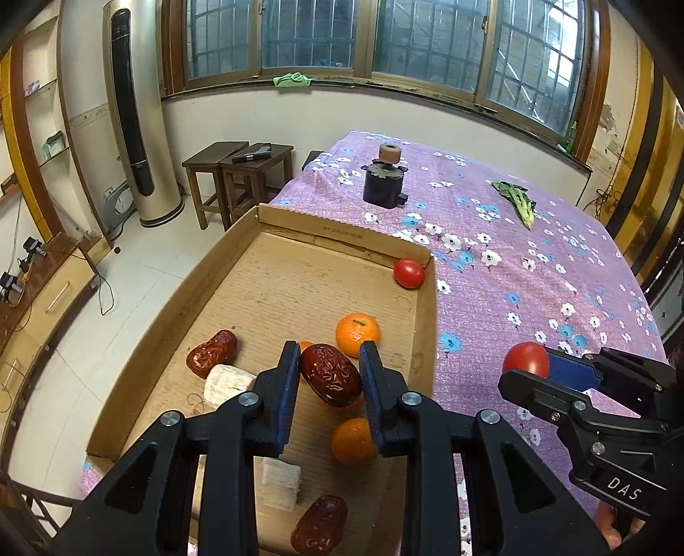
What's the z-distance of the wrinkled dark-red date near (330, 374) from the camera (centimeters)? About 10.5 centimeters.
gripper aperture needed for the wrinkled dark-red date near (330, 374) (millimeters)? 21 millimeters wide.
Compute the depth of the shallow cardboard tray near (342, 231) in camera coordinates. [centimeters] Around 27.8 centimeters.
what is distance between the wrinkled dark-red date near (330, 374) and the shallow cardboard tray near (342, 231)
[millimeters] Straight line: 196 millimeters.
